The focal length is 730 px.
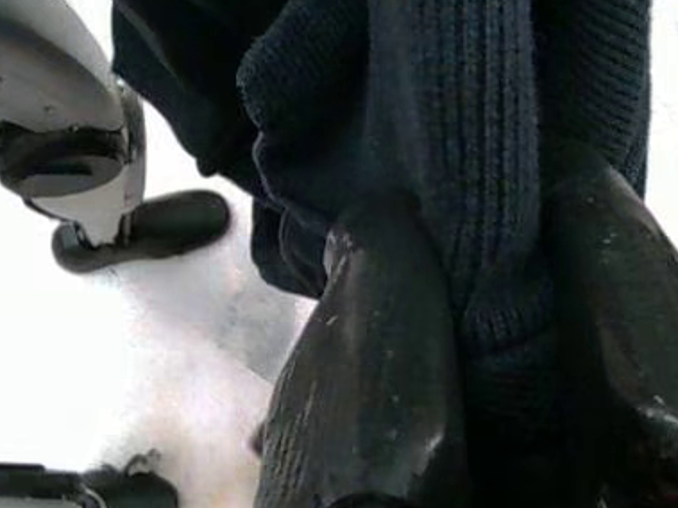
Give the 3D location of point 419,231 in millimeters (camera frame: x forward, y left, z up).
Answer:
(74, -8, 2)

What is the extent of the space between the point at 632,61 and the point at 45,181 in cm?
43.2

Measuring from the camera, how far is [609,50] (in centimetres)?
8.0

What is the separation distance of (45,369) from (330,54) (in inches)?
29.16

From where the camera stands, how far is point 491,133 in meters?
0.067

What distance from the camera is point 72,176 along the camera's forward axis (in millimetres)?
464

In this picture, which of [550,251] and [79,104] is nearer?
[550,251]

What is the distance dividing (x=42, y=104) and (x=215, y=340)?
423mm

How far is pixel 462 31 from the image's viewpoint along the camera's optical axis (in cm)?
6.5

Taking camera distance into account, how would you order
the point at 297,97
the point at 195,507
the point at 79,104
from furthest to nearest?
the point at 195,507 → the point at 79,104 → the point at 297,97

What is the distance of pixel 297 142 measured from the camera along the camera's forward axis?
0.382 feet

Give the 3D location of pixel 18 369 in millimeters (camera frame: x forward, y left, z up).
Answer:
(767, 321, -117)

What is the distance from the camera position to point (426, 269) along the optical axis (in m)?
0.070

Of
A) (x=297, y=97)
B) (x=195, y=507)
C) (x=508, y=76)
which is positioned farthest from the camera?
(x=195, y=507)

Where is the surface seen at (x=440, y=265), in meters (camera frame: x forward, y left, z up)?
(0.072, -0.010, -0.001)

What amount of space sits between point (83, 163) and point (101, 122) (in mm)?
32

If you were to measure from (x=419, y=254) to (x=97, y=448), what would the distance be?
2.456ft

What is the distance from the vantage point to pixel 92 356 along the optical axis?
0.771 m

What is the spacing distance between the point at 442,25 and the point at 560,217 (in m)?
0.022

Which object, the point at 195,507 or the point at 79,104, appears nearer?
the point at 79,104

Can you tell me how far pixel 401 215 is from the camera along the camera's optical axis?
7.6cm

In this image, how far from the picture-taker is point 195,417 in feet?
2.497

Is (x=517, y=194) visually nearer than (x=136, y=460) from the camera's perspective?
Yes
